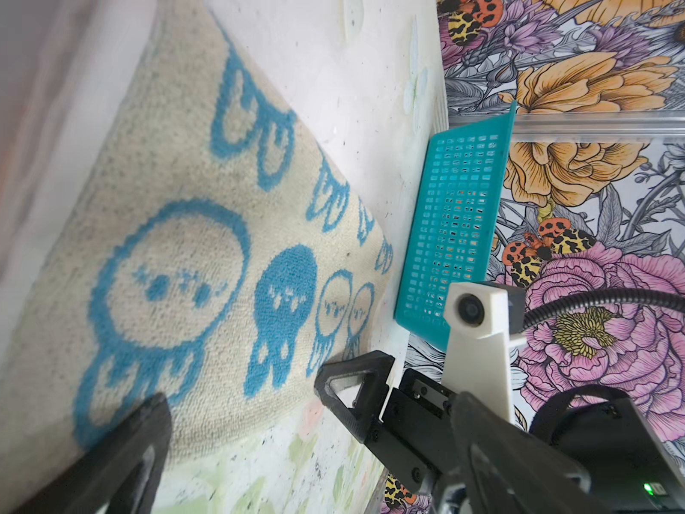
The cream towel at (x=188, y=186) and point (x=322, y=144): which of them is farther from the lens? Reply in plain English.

It would be point (x=322, y=144).

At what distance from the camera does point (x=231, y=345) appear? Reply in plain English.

11.0 cm, roughly.

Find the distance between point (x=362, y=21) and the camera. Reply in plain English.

Estimated at 18.8 cm.

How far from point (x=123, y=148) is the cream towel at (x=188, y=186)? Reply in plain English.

About 1.9 cm.

